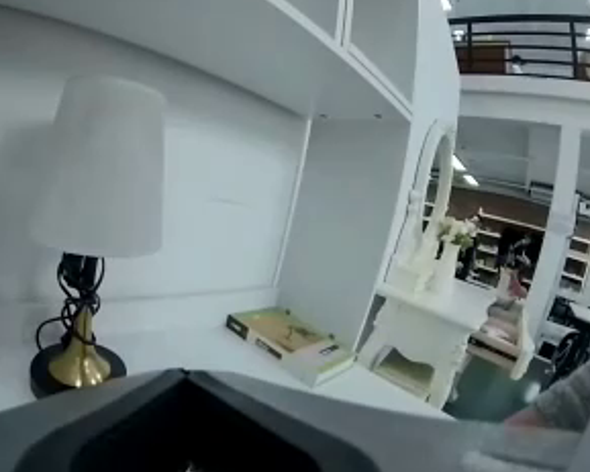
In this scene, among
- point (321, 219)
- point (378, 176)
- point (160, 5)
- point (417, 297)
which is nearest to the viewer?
point (160, 5)

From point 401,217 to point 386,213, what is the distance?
0.878 metres

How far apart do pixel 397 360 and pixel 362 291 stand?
99.7cm

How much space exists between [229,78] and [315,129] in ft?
0.908

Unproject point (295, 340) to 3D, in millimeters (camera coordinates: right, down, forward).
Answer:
(6, 213, 637)

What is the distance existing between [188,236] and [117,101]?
349 millimetres

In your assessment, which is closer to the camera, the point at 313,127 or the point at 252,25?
the point at 252,25

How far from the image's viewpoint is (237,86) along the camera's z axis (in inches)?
21.74

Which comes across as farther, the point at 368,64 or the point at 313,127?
the point at 313,127

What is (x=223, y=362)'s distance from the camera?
20.55 inches

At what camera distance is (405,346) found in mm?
1323

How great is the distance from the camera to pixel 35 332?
33.9 cm

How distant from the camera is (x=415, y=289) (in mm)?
1423

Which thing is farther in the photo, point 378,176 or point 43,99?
point 378,176

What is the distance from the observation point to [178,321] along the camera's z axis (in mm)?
561

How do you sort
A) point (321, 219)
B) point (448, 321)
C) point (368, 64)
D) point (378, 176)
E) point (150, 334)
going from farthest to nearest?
1. point (448, 321)
2. point (321, 219)
3. point (378, 176)
4. point (150, 334)
5. point (368, 64)

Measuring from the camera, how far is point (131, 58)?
37.5 cm

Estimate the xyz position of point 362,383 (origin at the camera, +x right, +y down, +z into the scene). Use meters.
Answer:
(0.142, 0.283, 0.605)

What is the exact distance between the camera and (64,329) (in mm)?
373

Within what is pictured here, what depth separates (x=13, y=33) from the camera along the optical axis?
0.232m

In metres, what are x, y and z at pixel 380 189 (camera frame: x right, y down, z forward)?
(0.174, -0.092, 0.645)

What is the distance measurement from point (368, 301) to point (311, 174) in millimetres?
308

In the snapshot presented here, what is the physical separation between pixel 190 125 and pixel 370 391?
59.1cm
